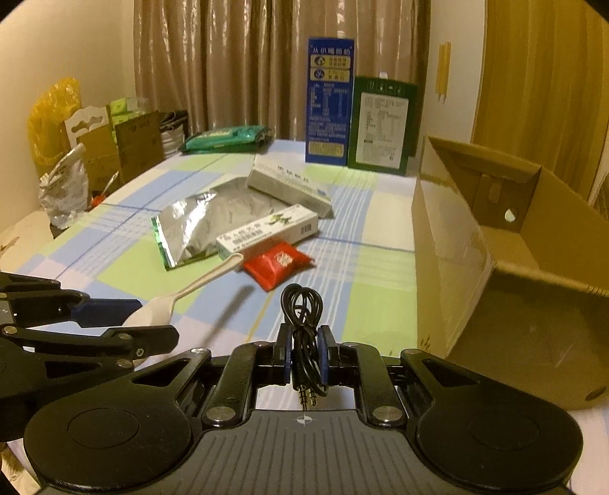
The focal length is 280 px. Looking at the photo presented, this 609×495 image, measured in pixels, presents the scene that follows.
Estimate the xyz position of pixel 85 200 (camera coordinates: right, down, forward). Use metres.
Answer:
(-0.885, -0.253, 0.889)

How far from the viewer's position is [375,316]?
252 millimetres

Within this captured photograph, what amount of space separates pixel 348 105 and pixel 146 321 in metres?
0.51

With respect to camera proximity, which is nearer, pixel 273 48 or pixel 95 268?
pixel 95 268

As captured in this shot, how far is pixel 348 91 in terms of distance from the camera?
0.47 meters

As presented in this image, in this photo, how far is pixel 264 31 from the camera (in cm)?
108.4

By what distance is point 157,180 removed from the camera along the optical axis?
0.51 metres

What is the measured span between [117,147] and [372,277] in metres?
1.13

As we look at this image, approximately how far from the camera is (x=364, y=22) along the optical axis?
1.00m

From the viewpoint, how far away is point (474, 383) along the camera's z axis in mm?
63

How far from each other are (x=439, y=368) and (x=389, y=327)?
0.17 meters

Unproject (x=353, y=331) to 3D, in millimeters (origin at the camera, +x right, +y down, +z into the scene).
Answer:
(44, 59, 238)

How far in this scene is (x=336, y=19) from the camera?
3.378 feet

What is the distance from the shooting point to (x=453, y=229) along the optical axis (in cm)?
17.0

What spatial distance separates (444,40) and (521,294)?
1149 millimetres

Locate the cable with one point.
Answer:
[303, 305]

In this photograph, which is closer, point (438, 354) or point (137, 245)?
point (438, 354)

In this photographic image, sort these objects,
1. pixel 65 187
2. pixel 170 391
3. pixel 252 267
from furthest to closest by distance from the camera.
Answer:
pixel 65 187
pixel 252 267
pixel 170 391
